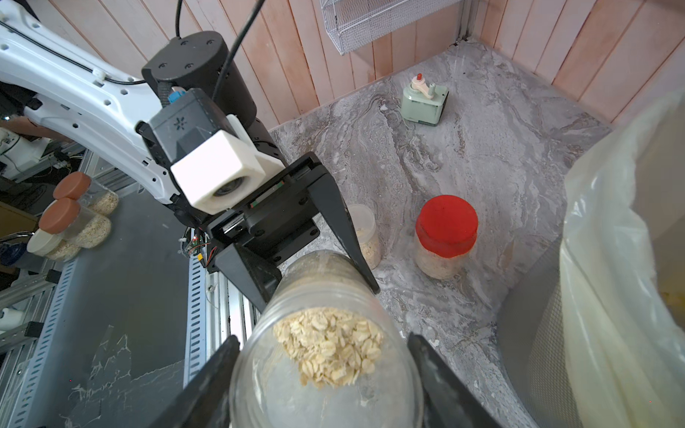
Which lies at a shorter distance from the camera: pixel (x=189, y=57) or pixel (x=526, y=267)?
pixel (x=189, y=57)
Estimate depth: pixel (x=189, y=49).
0.179 m
Estimate how far from the lens pixel (x=601, y=67) is.
0.471 m
What distance separates pixel (x=164, y=320) from the camera?
0.467 m
Guess how far pixel (x=257, y=203) is from the lens.
0.175 m
